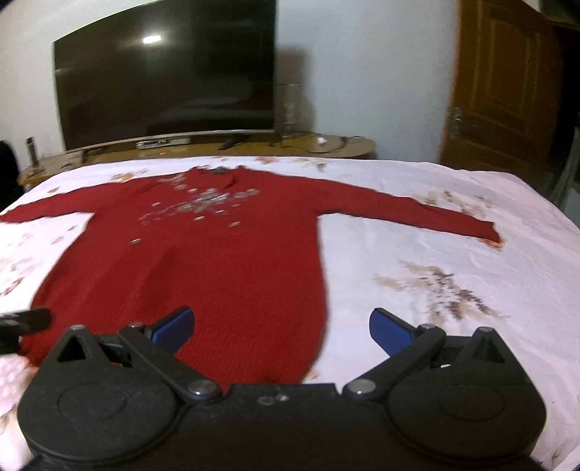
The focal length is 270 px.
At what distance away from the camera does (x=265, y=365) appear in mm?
225

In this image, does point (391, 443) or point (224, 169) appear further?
point (224, 169)

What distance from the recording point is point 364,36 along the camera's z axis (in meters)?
1.010

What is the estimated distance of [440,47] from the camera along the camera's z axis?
3.253ft

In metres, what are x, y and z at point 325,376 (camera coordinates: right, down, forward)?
(0.034, 0.118, 0.227)

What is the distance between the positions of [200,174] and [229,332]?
44.5cm

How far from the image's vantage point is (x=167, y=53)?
32.02 inches

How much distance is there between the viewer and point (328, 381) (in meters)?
0.223

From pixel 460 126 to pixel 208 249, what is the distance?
1.487 metres

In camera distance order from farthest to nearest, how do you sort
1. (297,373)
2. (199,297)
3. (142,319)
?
1. (199,297)
2. (142,319)
3. (297,373)

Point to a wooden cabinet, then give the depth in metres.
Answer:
(326, 149), 1.087 metres

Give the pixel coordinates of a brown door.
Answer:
[508, 83]

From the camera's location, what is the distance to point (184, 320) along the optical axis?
0.373 ft

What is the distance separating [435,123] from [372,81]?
0.457 m

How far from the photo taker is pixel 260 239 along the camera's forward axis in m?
0.385

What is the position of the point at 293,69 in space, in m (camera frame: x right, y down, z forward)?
(0.028, -0.891, 1.126)

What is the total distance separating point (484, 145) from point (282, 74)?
1.216m

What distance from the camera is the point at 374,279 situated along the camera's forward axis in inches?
13.36

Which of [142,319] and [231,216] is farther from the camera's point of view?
[231,216]
